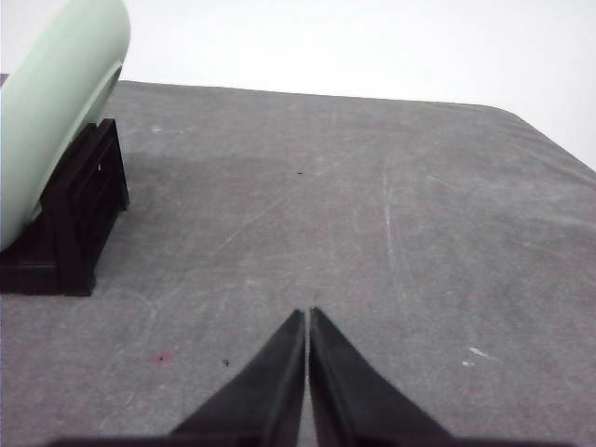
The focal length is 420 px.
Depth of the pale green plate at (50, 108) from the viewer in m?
0.202

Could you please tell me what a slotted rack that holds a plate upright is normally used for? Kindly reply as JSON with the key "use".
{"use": "storing, drying or displaying plates"}

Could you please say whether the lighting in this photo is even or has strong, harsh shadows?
Fairly even, without harsh shadows

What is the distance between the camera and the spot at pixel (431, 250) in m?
0.355

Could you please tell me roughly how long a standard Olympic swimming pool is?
A standard Olympic swimming pool is 50 metres long.

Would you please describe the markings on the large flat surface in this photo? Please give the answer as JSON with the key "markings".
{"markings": "mottled, with faint pale scratches and a few small specks"}

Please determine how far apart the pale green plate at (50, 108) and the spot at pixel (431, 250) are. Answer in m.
0.285

